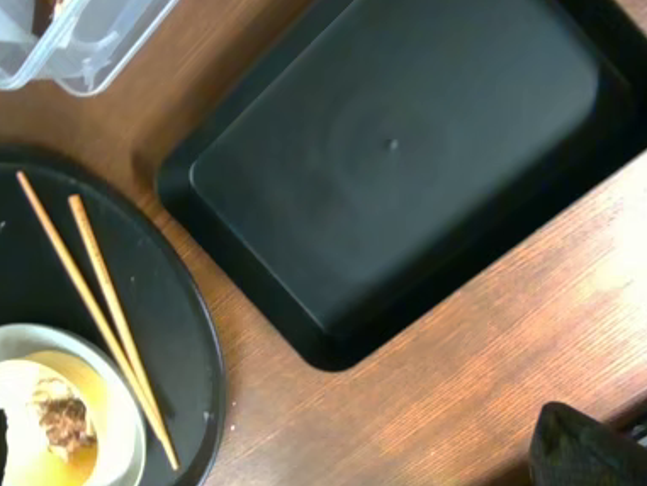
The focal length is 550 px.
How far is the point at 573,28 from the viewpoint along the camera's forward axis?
0.338 metres

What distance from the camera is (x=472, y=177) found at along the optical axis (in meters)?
0.367

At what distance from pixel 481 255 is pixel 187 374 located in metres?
0.238

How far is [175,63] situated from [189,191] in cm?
9.1

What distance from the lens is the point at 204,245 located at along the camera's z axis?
38.2 cm

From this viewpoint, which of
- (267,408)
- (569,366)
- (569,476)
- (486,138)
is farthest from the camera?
(267,408)

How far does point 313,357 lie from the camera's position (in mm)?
389

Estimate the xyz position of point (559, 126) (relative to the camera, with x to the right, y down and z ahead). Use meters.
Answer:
(0.144, -0.072, 0.353)

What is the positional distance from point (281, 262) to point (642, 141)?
0.234 m

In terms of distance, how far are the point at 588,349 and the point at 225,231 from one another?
260mm

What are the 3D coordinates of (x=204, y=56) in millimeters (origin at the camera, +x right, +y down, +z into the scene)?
(-83, -130, 373)

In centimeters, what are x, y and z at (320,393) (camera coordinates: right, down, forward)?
(-0.4, 11.4, 42.3)

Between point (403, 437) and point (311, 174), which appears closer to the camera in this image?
point (311, 174)

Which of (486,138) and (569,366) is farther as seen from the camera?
(569,366)

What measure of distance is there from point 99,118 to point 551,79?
30.9 centimetres

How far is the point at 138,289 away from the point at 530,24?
0.326 metres

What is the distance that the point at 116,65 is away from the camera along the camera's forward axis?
0.375m

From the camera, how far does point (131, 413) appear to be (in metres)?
0.437

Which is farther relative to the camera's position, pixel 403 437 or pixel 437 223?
pixel 403 437

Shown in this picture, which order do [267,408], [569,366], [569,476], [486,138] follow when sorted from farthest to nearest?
1. [267,408]
2. [569,366]
3. [486,138]
4. [569,476]

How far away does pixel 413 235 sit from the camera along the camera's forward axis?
38.2cm

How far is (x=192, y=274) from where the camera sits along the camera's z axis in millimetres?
413

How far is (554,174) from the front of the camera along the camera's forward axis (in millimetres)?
360
